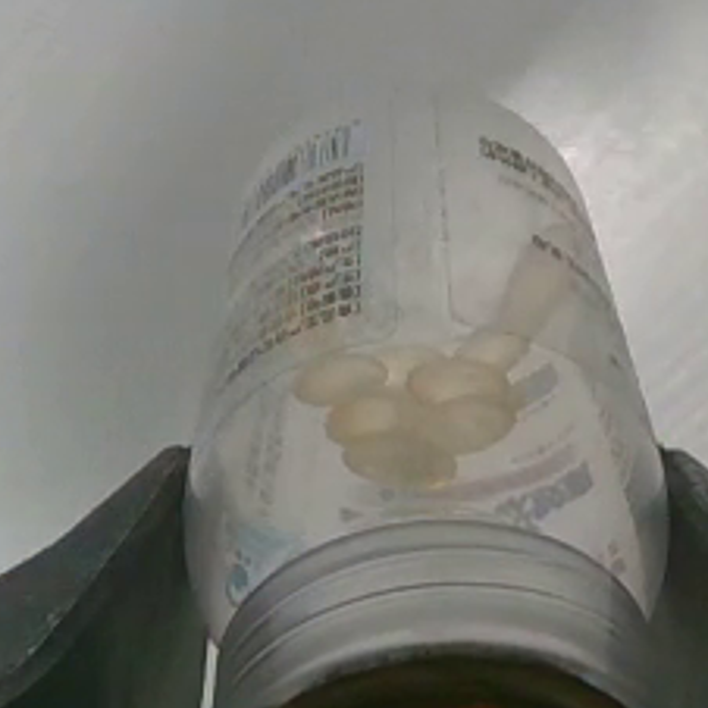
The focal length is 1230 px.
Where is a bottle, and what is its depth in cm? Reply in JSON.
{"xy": [430, 518], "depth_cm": 10.4}
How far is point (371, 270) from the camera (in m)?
0.13
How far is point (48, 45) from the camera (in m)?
0.24
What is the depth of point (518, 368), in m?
0.12
